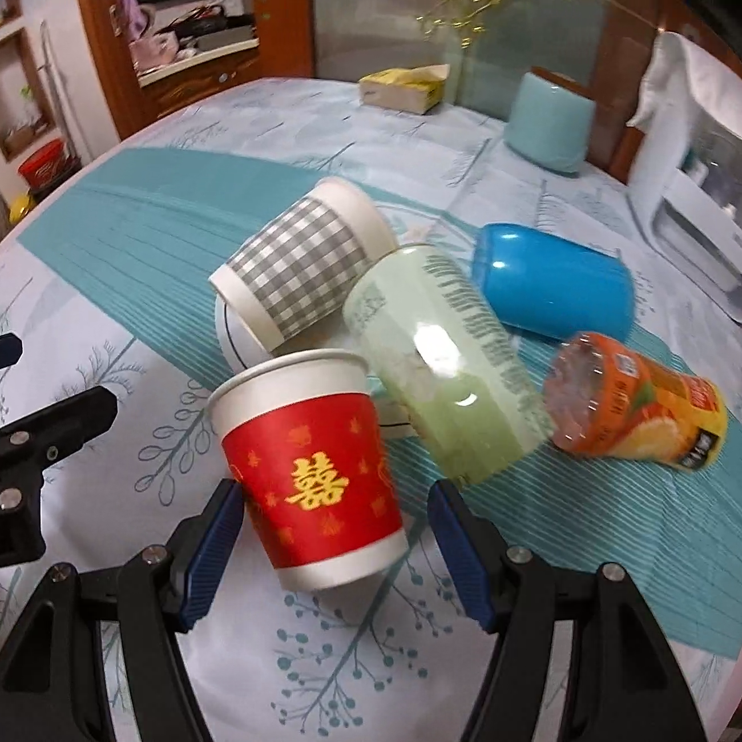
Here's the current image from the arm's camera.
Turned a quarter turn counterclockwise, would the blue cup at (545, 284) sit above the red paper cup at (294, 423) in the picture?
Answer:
yes
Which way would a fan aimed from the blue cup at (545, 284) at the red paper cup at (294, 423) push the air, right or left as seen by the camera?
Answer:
left
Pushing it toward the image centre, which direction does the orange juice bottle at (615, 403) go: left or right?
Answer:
left
